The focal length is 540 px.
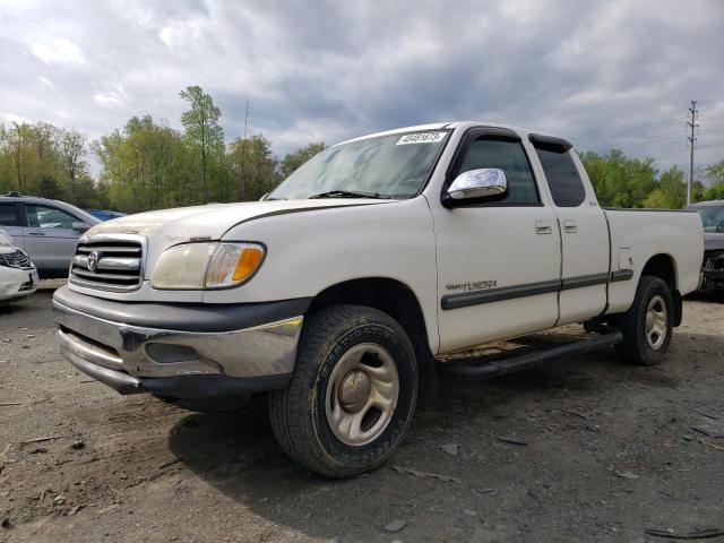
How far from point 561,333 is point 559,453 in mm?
3430

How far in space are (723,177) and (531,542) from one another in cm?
7287

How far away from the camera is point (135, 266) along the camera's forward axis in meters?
2.52

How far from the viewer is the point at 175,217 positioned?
2.65m

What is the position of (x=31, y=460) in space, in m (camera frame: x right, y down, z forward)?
(-1.77, 1.01, 2.88)

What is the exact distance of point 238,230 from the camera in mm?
2361

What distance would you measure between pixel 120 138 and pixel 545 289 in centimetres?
5782

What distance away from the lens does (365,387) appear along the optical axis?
271cm

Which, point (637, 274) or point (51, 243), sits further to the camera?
point (51, 243)

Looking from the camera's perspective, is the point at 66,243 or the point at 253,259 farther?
the point at 66,243

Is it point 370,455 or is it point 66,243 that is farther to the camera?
point 66,243

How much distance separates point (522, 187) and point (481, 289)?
1006mm

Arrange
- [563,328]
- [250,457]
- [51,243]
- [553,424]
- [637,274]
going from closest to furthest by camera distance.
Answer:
[250,457] < [553,424] < [637,274] < [563,328] < [51,243]

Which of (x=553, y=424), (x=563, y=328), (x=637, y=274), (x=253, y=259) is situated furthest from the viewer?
(x=563, y=328)

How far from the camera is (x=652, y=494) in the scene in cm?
252

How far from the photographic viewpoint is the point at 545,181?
3943 mm

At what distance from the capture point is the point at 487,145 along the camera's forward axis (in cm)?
366

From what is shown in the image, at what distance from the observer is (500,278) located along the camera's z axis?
3.31 m

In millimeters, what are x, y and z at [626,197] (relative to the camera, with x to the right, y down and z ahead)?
(34841, -9773, 71000)

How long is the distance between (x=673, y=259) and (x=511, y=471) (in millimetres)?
3344

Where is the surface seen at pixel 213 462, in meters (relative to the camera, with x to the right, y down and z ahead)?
(-0.79, 1.02, 2.87)

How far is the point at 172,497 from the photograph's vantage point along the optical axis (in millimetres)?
2500

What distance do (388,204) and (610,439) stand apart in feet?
6.29
